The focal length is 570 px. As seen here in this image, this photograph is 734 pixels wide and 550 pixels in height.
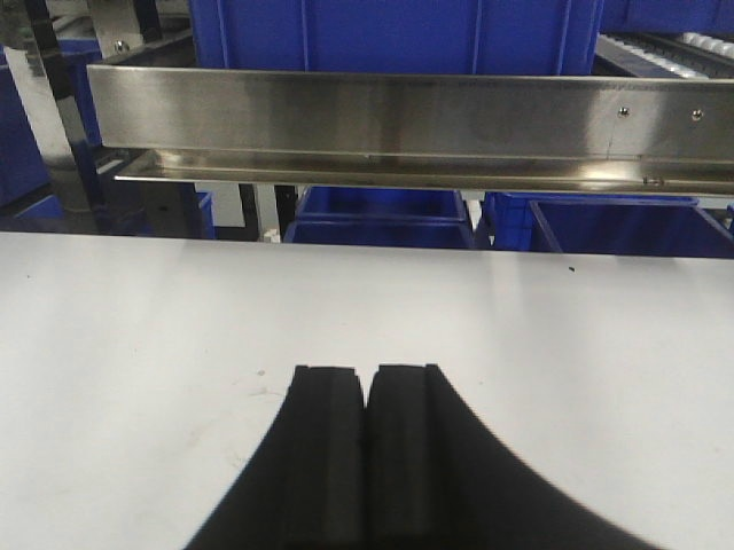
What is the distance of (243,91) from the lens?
471 mm

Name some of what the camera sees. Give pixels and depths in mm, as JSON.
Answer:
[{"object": "white table", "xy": [138, 332], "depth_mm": 465}, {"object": "steel shelf rail", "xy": [400, 114], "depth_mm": 470}]

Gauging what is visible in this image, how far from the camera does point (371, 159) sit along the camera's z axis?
51.2cm

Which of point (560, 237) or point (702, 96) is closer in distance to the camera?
point (702, 96)

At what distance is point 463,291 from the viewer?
1.661 ft

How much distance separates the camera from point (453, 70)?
466mm

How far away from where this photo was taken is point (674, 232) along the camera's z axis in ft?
4.17

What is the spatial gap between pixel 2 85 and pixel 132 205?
21.0 cm

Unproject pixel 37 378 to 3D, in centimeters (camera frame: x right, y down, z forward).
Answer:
(-24.5, 9.0, 42.7)

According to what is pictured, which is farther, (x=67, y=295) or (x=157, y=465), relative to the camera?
(x=67, y=295)

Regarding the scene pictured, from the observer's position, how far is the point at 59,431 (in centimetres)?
38.9

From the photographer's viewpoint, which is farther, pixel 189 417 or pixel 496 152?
pixel 496 152

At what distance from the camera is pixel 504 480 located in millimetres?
77

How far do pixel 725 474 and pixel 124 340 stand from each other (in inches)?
17.22

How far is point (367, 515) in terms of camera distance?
0.08m

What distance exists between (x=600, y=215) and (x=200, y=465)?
3.663 feet

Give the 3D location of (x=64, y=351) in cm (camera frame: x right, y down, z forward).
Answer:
(-23.7, 7.4, 44.9)

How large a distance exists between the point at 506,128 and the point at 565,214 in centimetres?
86.1
